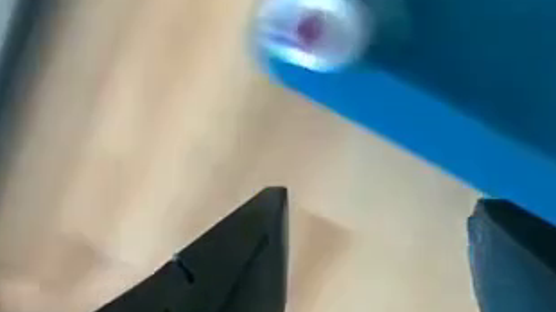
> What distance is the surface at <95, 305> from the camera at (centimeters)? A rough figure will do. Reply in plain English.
Along the camera's viewing axis, the surface at <95, 305> is 40 centimeters out.
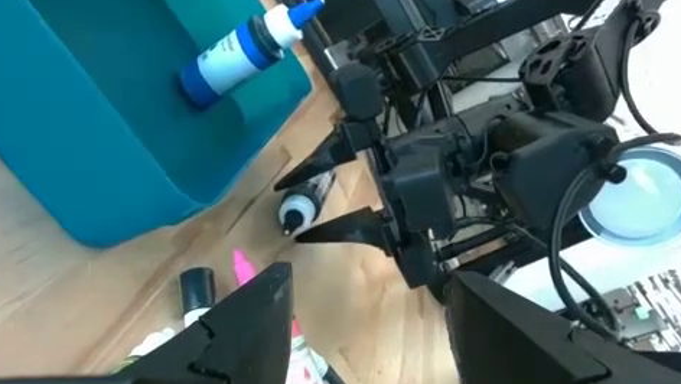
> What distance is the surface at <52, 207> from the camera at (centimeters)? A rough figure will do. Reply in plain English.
Along the camera's viewing axis, the surface at <52, 207> is 18 centimeters out.
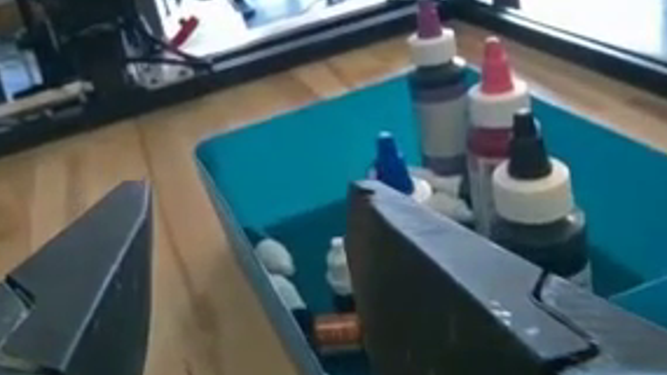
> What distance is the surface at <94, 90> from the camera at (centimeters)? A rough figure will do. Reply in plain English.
Along the camera's viewing axis, the surface at <94, 90> is 72 centimeters out.
